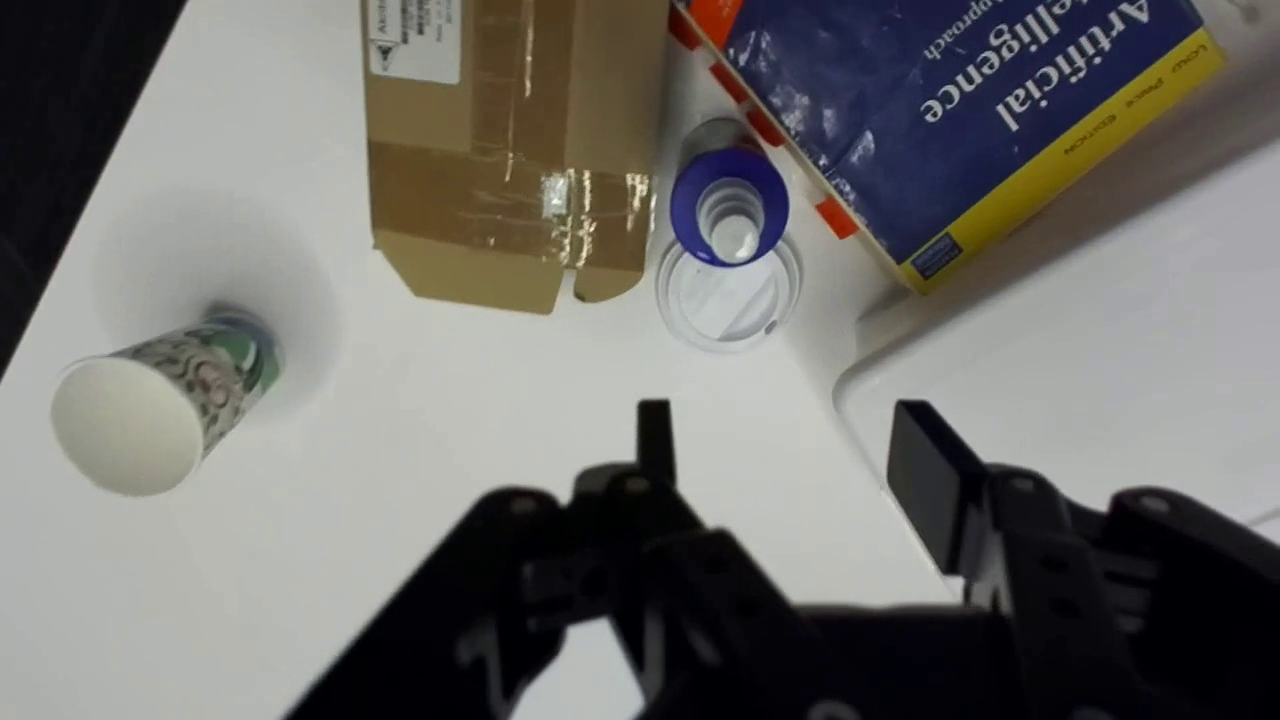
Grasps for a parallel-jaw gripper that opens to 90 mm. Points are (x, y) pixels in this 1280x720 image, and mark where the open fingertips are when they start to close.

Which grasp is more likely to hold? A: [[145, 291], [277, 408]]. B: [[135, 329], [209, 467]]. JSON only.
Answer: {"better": "B", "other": "slips"}

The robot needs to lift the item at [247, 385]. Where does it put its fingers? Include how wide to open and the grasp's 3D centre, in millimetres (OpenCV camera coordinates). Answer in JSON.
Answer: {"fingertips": [[98, 340], [218, 459]], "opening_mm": 90, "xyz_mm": [-277, 24, 420]}

